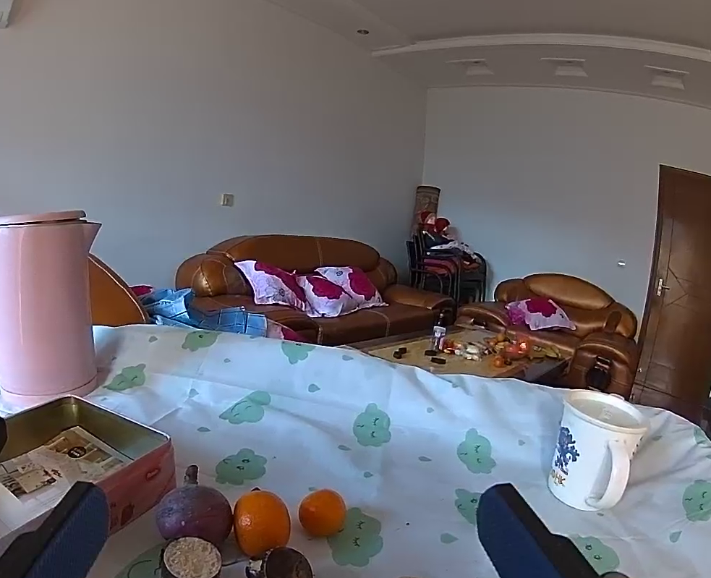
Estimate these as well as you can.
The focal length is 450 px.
Of the table at x=432, y=410 and the larger orange at x=262, y=522, the more distant from the viewpoint is the table.
The camera sees point x=312, y=330 at a depth of 250 centimeters.
In the real scene, the table at x=432, y=410 and the larger orange at x=262, y=522 are separated by 28 centimeters, point to point.
The vector from point x=209, y=42 to point x=312, y=330 has a length of 218 centimeters.
